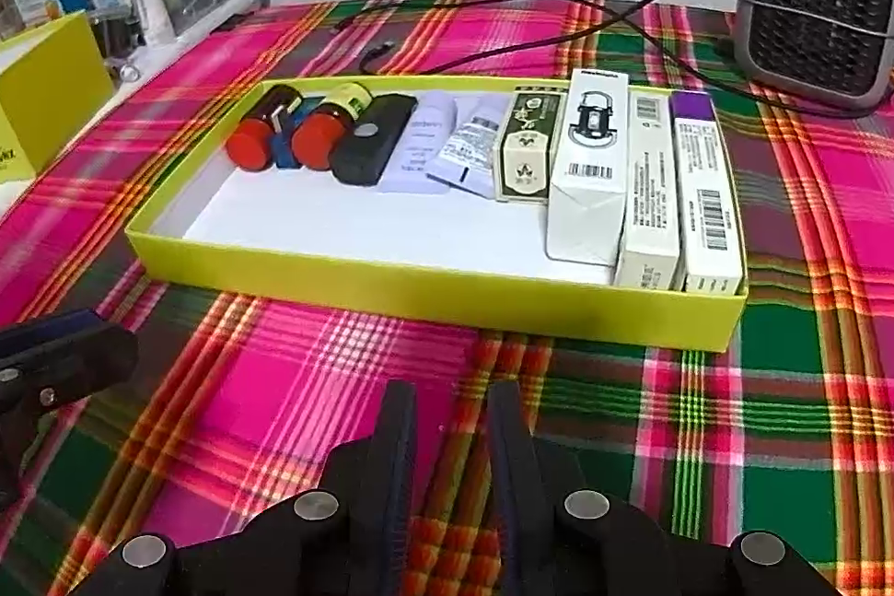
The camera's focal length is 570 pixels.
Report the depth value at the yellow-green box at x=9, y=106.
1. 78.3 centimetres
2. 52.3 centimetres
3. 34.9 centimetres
3
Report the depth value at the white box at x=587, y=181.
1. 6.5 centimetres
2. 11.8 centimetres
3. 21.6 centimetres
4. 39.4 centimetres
3
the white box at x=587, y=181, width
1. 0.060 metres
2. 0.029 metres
2
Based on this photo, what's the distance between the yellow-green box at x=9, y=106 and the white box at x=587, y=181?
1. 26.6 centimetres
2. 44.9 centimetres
2
